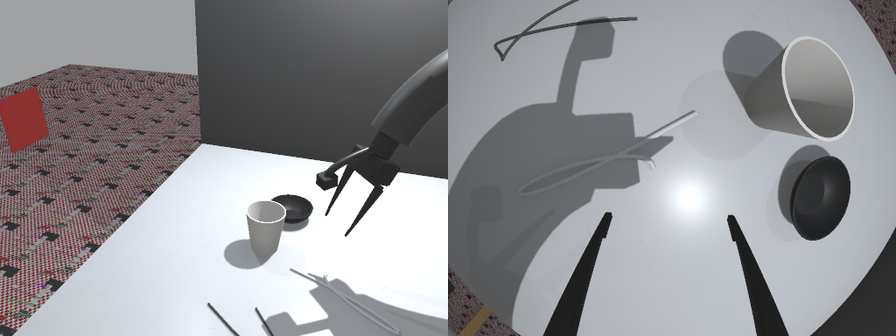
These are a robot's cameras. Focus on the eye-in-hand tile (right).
Work out how far the cup near (807, 90) is from the camera's viewpoint. No need to be exact.
Answer: Roughly 189 mm
370 mm: is the surface at (527, 217) farther than that from the camera? Yes or no?
Answer: No
Depth order question: does the surface at (807, 133) come after the bowl near (820, 197) going away from the camera? Yes or no?
Answer: No
Estimate the camera's range to the surface at (510, 236). No need to be exact.
Answer: Roughly 228 mm
what depth is the surface at (694, 207) at
No need to be exact.
Answer: Roughly 241 mm
Give me the depth of the surface at (745, 234). No need to be exact.
Answer: Roughly 252 mm
